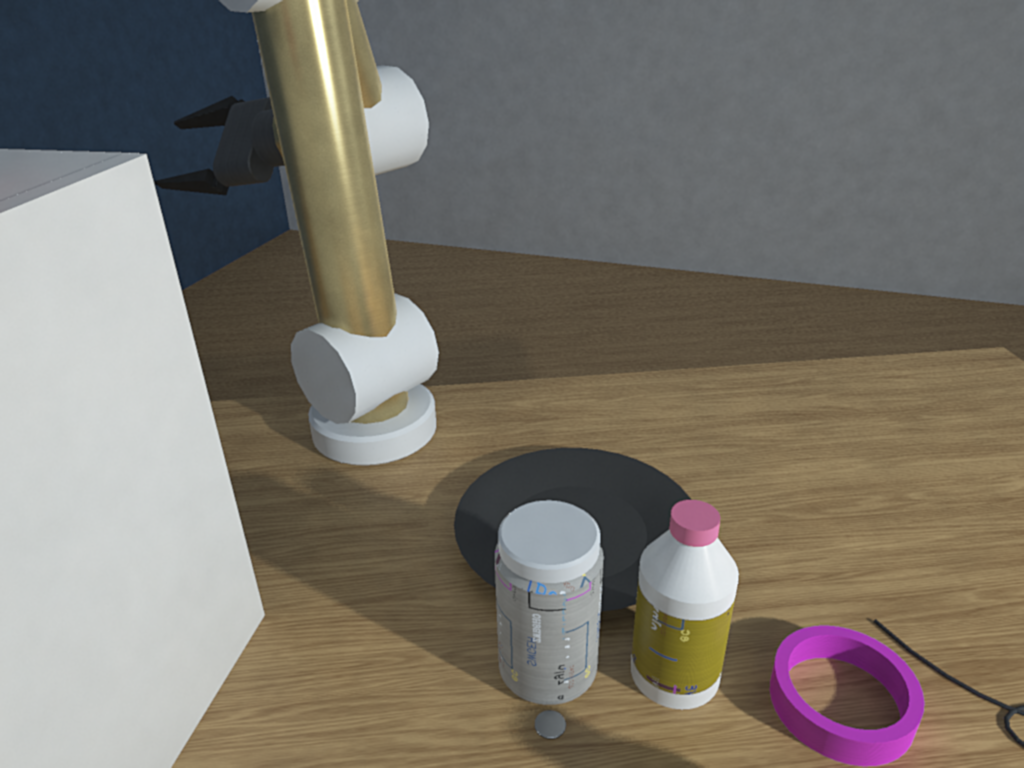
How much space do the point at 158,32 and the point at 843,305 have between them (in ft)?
10.26

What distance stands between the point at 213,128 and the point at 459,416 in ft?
10.78

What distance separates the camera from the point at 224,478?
0.53m

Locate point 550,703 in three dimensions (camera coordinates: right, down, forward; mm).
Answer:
(26, 219, 519)

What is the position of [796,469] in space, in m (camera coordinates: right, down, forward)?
(0.282, 0.085, 0.753)

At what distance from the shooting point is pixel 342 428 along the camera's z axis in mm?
767

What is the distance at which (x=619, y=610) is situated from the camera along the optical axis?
1.965ft

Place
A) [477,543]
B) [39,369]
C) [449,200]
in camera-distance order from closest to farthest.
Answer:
1. [39,369]
2. [477,543]
3. [449,200]

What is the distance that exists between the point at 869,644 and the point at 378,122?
0.60m

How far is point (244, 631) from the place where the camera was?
0.57 m

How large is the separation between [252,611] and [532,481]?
27.6cm

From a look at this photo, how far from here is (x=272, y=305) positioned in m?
3.37

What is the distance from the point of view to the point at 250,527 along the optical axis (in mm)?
692

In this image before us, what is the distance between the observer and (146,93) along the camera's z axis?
10.402 feet

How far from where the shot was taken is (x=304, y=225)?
688mm

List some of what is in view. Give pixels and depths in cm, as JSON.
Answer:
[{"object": "coin", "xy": [550, 724], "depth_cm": 51.1}]

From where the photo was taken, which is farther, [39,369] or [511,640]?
[511,640]
